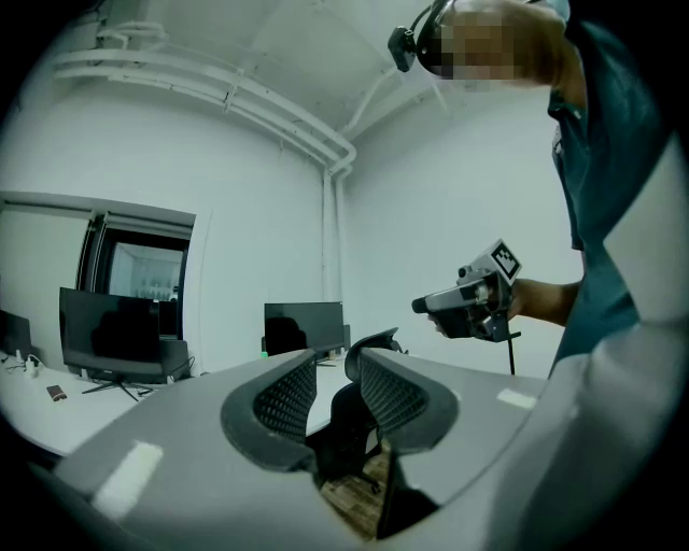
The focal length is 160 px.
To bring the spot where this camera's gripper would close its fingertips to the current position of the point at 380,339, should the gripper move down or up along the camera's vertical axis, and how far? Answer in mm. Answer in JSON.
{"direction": "down", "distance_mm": 212}

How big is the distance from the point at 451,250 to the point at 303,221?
1.282 m

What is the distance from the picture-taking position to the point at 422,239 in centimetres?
120.8

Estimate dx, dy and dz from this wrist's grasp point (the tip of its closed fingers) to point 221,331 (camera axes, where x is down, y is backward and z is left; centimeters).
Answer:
(31.0, -73.8, 76.8)

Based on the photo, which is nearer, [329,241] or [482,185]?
[482,185]

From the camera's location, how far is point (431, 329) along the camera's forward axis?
3.576 feet

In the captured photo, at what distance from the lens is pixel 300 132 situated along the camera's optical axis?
122.8 centimetres

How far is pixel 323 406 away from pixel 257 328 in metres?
0.694

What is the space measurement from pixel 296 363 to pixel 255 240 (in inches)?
48.46

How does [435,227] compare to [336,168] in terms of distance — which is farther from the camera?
[336,168]

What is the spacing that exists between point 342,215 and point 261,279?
110.5 centimetres

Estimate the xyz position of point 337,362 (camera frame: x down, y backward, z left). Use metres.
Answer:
(0.677, -1.156, 0.038)

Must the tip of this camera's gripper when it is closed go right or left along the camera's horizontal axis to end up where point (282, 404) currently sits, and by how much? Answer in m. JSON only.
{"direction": "left", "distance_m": 0.043}

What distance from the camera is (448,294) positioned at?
0.203m

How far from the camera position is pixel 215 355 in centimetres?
79.0

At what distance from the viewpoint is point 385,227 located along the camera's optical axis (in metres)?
1.427

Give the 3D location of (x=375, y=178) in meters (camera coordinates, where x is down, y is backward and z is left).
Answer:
(-1.018, -1.552, -0.346)

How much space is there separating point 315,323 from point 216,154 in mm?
1548

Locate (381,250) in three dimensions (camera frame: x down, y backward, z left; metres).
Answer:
(-0.217, -1.431, -0.353)

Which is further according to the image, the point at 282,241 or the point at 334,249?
the point at 334,249

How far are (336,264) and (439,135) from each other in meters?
1.640

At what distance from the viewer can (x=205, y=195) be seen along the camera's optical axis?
86.5 cm

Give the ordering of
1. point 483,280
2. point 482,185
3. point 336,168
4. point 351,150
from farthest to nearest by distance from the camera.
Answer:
point 336,168
point 351,150
point 482,185
point 483,280

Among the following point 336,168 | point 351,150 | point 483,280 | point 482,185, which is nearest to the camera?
point 483,280

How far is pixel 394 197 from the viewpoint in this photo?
139.6cm

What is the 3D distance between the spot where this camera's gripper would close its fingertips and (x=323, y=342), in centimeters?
110.7

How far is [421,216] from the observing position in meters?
1.223
